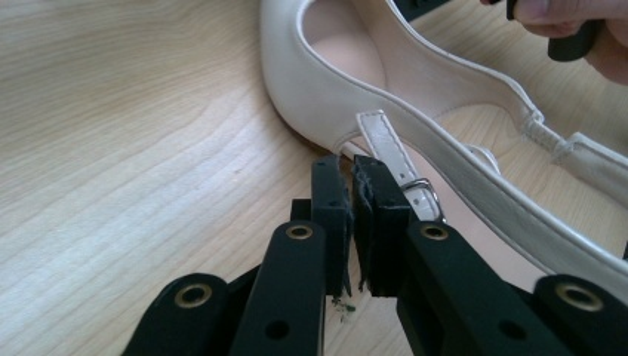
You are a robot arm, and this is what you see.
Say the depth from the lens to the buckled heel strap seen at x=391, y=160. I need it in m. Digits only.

0.101

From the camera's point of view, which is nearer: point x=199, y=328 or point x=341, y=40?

point x=199, y=328

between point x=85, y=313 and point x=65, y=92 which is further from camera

point x=65, y=92

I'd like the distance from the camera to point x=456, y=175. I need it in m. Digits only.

0.105

